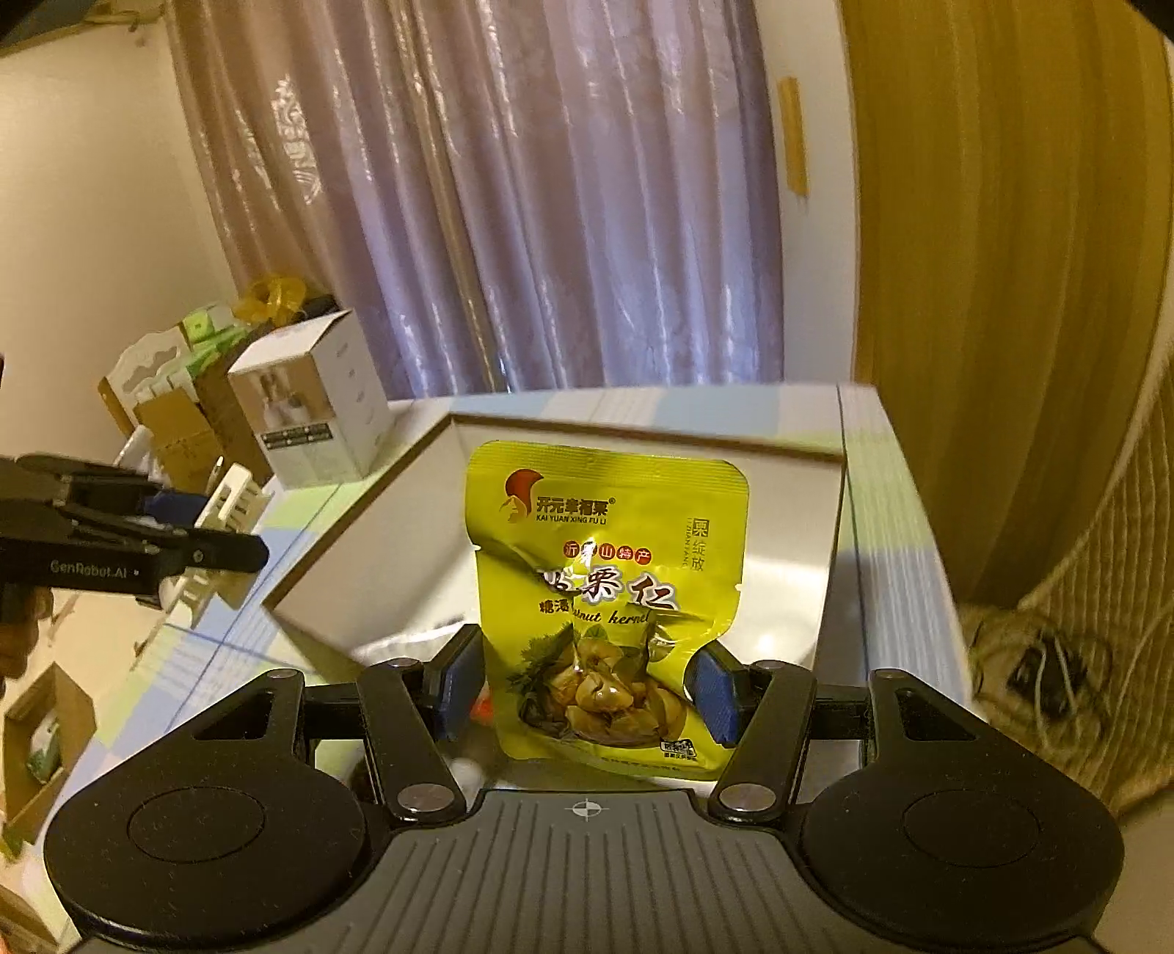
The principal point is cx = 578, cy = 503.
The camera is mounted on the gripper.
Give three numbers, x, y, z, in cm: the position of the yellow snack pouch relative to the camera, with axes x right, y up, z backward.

0.6, -1.4, -14.0

